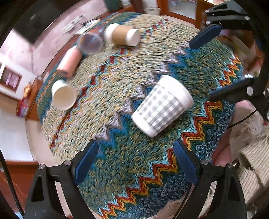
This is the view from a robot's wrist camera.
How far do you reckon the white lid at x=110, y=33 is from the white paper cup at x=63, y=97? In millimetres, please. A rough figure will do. ~216mm
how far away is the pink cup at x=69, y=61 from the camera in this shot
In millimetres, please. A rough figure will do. ~257mm
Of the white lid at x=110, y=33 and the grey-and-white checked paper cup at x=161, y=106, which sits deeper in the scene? The white lid
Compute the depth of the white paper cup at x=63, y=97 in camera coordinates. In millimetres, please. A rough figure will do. ~225mm
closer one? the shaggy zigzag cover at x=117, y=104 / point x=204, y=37 Point x=204, y=37
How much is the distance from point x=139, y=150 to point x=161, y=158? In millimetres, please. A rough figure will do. ~46mm
